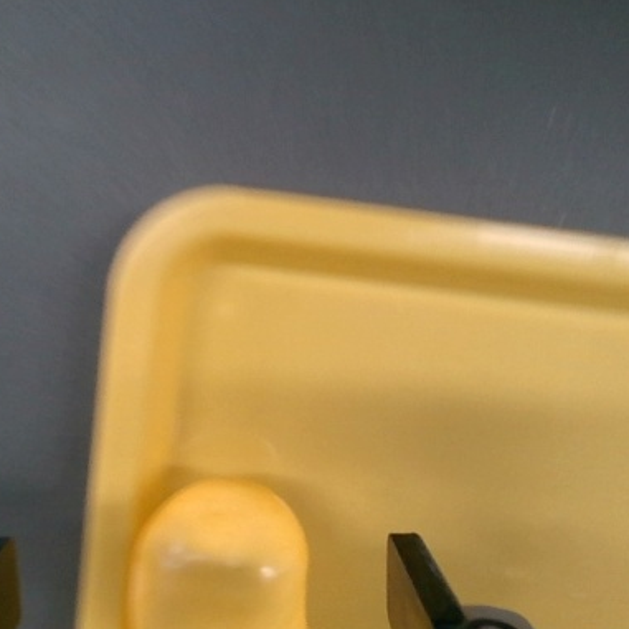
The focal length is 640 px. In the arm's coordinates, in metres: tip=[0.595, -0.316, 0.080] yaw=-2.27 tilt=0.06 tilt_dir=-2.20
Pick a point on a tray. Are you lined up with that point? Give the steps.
Tray: pixel (530, 398)
Where the gripper would land: (205, 526)
Error right in the picture ≈ 0.127 m
Error up in the picture ≈ 0.028 m
Picture right, in the arm's axes = (cos(yaw), sin(yaw)) = (cos(-2.27), sin(-2.27)) = (-0.644, -0.765)
Picture up, in the arm's axes = (-sin(yaw), cos(yaw)) = (0.765, -0.644)
Move = error right * picture right + error up * picture up = 0.127 * (-0.644, -0.765) + 0.028 * (0.765, -0.644) = (-0.060, -0.115) m
Goal = tip + move = (0.595, -0.316) + (-0.060, -0.115) = (0.535, -0.431) m
Length of the move = sqrt((-0.060)^2 + (-0.115)^2) = 0.130 m
Lined up (within 0.02 m)? 0.130 >= 0.02, so no
